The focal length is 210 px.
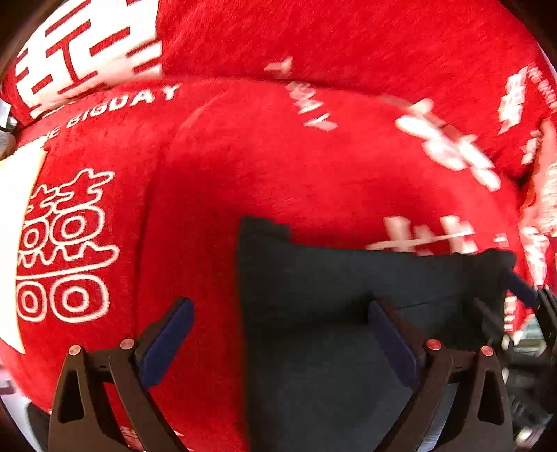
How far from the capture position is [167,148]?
21.9 cm

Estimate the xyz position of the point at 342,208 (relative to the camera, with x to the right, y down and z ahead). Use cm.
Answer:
(5.7, -2.6, 19.4)

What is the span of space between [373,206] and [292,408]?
18.9 cm

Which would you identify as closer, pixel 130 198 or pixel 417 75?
pixel 130 198

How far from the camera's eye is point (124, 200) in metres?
0.18

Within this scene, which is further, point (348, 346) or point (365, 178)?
point (365, 178)

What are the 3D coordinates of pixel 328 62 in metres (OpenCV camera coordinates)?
(0.068, -0.246, 0.226)

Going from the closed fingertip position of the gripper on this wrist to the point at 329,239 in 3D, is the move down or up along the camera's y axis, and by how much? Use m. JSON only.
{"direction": "up", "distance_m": 0.032}

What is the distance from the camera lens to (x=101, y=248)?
15.6 cm

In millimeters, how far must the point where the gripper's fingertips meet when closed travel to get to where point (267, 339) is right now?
33

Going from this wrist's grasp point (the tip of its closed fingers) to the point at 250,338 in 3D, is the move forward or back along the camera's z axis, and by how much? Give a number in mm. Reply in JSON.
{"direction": "back", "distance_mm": 26}

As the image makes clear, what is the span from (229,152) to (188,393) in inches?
9.18

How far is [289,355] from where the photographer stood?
4.05 inches

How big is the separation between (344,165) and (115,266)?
256 millimetres

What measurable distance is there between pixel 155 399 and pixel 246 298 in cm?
14.8

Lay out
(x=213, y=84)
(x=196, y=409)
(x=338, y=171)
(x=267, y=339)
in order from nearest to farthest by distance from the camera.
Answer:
1. (x=267, y=339)
2. (x=196, y=409)
3. (x=338, y=171)
4. (x=213, y=84)

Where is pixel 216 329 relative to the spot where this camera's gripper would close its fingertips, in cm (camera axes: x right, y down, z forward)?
(-5.0, 3.9, 2.3)

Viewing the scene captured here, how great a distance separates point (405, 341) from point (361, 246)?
120 millimetres

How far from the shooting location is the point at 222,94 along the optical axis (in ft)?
0.81

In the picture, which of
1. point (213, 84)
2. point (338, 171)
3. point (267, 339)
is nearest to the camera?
point (267, 339)

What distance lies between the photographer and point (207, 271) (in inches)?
6.56

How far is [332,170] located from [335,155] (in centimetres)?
2.4

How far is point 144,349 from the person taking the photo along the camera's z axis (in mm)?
63

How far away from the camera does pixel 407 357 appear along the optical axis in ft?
0.21

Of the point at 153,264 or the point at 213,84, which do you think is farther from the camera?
the point at 213,84

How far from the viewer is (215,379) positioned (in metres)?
0.14

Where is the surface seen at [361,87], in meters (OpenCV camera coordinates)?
(0.130, -0.238, 0.267)
